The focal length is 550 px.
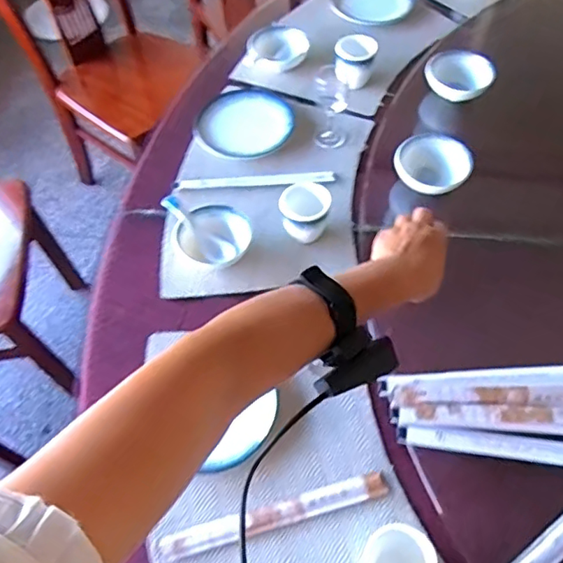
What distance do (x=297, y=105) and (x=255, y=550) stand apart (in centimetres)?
74.7

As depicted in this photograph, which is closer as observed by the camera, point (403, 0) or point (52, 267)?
point (403, 0)

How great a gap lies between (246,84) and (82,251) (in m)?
1.076

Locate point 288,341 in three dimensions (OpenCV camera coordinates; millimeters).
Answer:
(6, 44, 403)

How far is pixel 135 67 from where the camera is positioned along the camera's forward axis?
1.895 m

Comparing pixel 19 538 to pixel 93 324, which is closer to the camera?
pixel 19 538

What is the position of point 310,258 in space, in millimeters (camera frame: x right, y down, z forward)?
(46, -35, 858)

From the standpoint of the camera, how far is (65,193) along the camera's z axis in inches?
79.26

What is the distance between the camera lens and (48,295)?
1684 mm

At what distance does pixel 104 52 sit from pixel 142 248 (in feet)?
4.067

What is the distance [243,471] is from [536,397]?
1.222ft

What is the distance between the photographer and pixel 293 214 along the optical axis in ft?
2.688

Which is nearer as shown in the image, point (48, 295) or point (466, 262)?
point (466, 262)

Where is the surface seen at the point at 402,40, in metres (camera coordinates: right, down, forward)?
(0.263, -0.523, 1.191)

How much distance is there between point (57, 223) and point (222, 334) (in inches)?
68.49

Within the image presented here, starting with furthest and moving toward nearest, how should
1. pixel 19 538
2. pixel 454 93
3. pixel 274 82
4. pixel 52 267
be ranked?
1. pixel 52 267
2. pixel 274 82
3. pixel 454 93
4. pixel 19 538

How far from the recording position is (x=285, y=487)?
2.191 feet

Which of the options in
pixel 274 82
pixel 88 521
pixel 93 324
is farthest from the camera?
pixel 274 82

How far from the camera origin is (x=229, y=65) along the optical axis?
45.14 inches

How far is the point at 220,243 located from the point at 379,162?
0.313 metres

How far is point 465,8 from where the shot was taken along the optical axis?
1.315m

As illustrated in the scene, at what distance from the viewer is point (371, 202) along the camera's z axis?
34.98 inches

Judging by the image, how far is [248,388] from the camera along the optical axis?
388 mm
